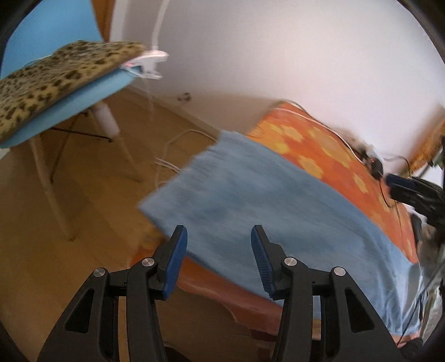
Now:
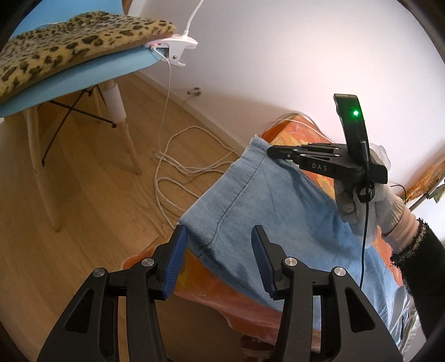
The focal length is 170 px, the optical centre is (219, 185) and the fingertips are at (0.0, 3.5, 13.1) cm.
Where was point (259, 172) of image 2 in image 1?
[226, 162]
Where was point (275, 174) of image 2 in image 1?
[245, 162]
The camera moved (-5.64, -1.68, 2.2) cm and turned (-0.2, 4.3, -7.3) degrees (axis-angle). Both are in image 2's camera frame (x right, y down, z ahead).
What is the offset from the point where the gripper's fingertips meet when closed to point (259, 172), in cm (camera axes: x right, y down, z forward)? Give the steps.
Match in image 1: (226, 162)
Lens distortion: small
Without the rotation = (226, 162) rotated by (0.2, -4.3, 7.3) degrees = (216, 162)
Shift in x = 216 − 259 = -43 px
Pixels from centre = 216 − 219 = -3 px
Depth = (focal length × move right − pixels from centre × move ahead) / shift = (170 × (-5.64) − (-3) × 2.2) / (-43) = (-958.8 − (-6.6)) / (-43) = -952.2 / (-43) = 22.1 cm
Right of the camera = (x − centre x) × depth / focal length = (259 − 219) × 22.1 / 170 = 5.2 cm
Down from the camera = (y − centre y) × depth / focal length = (172 − 185) × 22.1 / 170 = -1.7 cm
Offset = (right, down, depth) − fingertips = (5.2, -1.7, 22.1) − (0.0, 3.5, 13.1) = (5.2, -5.2, 9.0) cm
Is that point where the fingertips would close? no
